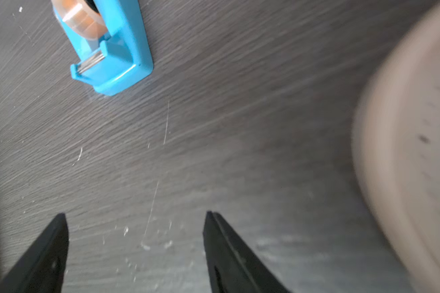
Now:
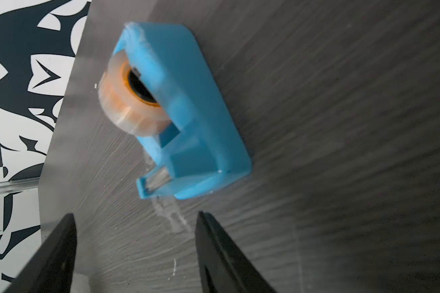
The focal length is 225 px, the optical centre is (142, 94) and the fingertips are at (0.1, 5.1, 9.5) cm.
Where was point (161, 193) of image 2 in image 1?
[88, 79]
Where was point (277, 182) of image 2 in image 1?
[165, 77]
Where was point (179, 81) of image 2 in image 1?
out of view
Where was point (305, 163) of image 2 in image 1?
[182, 64]
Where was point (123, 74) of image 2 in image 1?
out of view
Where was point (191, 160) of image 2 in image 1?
[118, 50]
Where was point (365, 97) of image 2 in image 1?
[216, 26]
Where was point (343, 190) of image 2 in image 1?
[196, 75]
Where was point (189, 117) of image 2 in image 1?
[120, 26]
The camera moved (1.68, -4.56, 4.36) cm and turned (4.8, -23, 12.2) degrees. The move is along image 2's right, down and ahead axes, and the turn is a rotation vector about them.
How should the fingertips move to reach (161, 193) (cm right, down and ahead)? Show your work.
Same point in image 1: (88, 79)
Lens distortion: small, but non-square pixels can throw off triangulation
Depth by eye ≈ 12.3 cm
Right of the camera ≈ 1.0 cm
Down from the camera ≈ 5.0 cm
Offset = (right, down, depth) − fingertips = (1.0, 5.0, 12.3) − (0.1, 5.1, 9.5) = (0.9, -0.1, 2.8) cm
Would closing now pinch that exact spot? no
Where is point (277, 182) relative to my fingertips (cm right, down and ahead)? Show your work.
Same point in image 1: (165, 77)
Lens distortion: small, but non-square pixels can throw off triangulation
Depth by eye ≈ 10.1 cm
Right of the camera ≈ 6.1 cm
Down from the camera ≈ 3.7 cm
Offset = (right, down, depth) − fingertips = (6.1, 3.7, 10.1) − (0.1, 5.1, 9.5) = (6.0, -1.4, 0.6) cm
Would closing now pinch that exact spot? no
